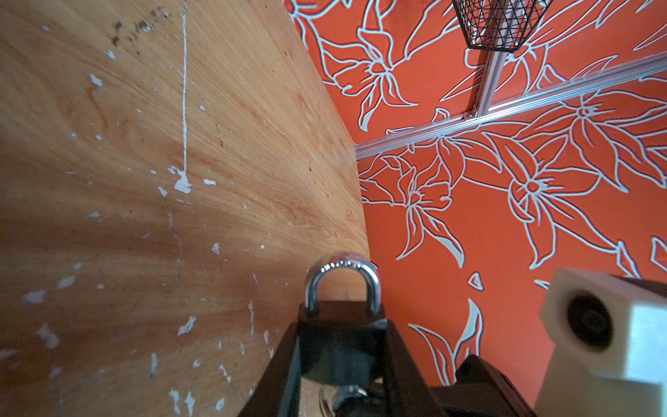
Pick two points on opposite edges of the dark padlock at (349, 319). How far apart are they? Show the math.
Real size ≈ 3.2 cm
Edge pixels: (298, 319), (386, 319)
Apparent size = 386 − 298 = 88 px
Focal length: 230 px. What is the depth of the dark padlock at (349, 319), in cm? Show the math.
Depth = focal length × real size ÷ apparent size = 230 × 3.2 ÷ 88 = 8.4 cm
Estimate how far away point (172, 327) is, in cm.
12.1
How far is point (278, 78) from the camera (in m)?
0.307
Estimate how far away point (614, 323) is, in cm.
8.5
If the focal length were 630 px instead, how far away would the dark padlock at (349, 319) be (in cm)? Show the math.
Depth = focal length × real size ÷ apparent size = 630 × 3.2 ÷ 88 = 22.9 cm
